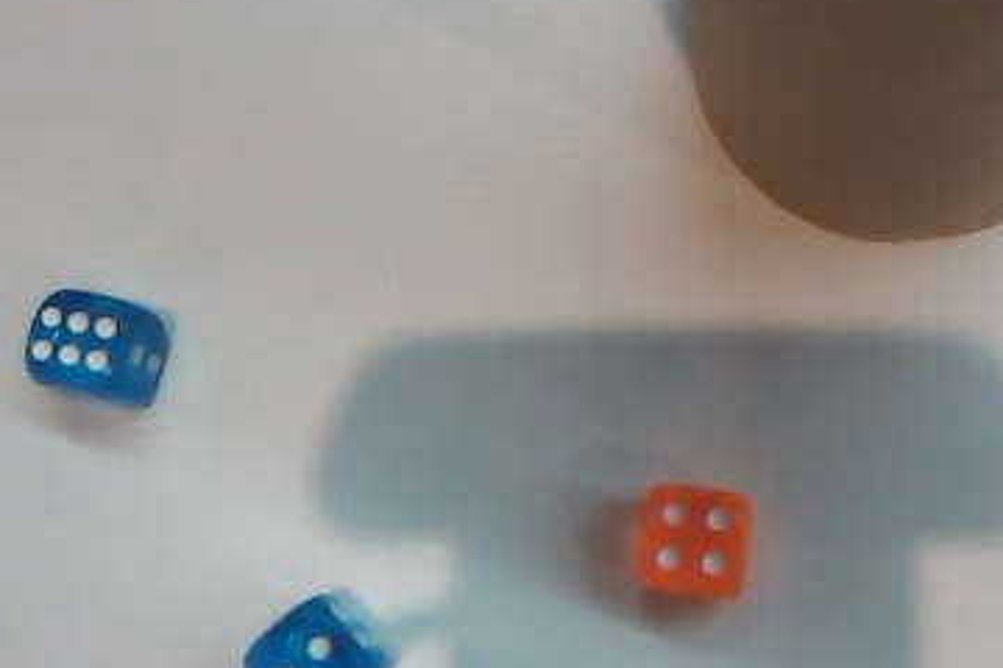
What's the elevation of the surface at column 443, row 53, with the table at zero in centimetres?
0.0

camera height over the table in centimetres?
14.8

